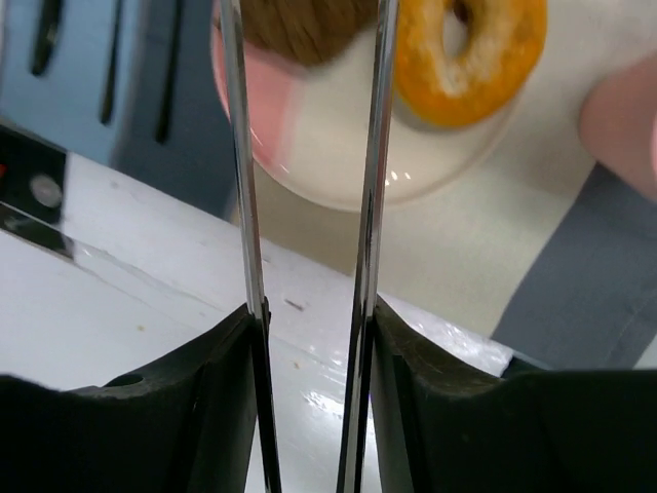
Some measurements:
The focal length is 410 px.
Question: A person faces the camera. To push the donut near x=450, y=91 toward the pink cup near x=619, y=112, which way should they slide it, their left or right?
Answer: Left

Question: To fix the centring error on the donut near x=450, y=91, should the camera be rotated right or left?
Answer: Right

